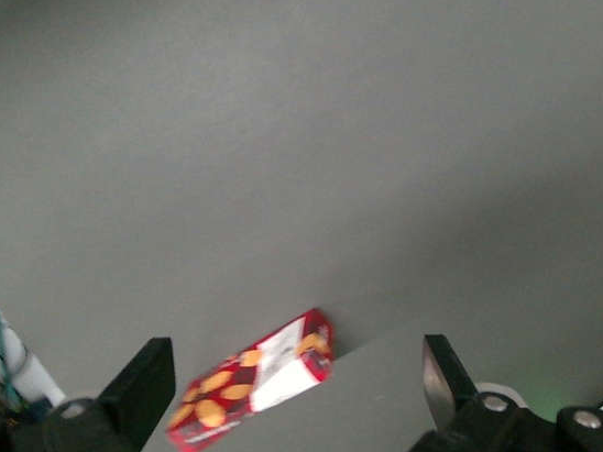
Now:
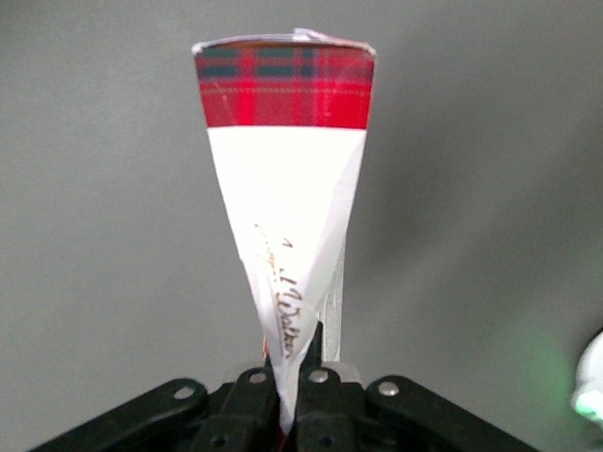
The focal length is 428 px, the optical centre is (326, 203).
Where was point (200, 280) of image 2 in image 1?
[257, 232]
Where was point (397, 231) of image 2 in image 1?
[439, 240]
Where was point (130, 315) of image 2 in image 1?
[191, 243]
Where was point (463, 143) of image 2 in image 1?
[520, 177]
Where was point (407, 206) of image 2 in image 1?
[454, 219]
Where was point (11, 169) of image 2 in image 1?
[141, 95]
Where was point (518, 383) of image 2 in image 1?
hidden
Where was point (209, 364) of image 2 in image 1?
[241, 308]
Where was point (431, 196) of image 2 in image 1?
[478, 217]
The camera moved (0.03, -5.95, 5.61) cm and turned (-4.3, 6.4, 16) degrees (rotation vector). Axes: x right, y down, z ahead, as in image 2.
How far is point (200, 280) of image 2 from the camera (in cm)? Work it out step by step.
Match in image 1: (257, 232)
Lens distortion: small
With the camera's turn undone = (257, 232) rotated by (4.3, -6.4, -16) degrees = (214, 225)
Shift in y = 225 - 280 = -55 px
Pixels from centre = 225 - 203 = 22 px
Depth = (focal length * move down - pixels from centre * move ahead) / shift = (428 * (-5.95) - 22 * 5.61) / (-55) = (-2546.6 - 123.42) / (-55) = -2670.02 / (-55) = 48.5 cm
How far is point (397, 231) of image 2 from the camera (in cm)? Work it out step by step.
Match in image 1: (439, 240)
Lens distortion: small
With the camera's turn undone = (439, 240) rotated by (4.3, -6.4, -16) degrees = (391, 182)
Shift in y = 182 - 231 = -49 px
Pixels from centre = 182 - 203 = -21 px
Depth = (focal length * move down - pixels from centre * move ahead) / shift = (428 * (-5.95) - (-21) * 5.61) / (-49) = (-2546.6 - (-117.81)) / (-49) = -2428.79 / (-49) = 49.6 cm
